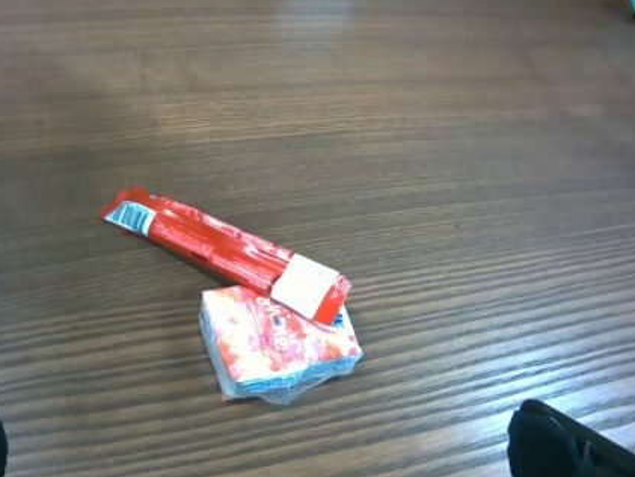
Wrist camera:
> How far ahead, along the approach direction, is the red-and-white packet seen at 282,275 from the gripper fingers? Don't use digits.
one hundred fifty-one millimetres
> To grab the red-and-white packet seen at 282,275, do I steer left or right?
right
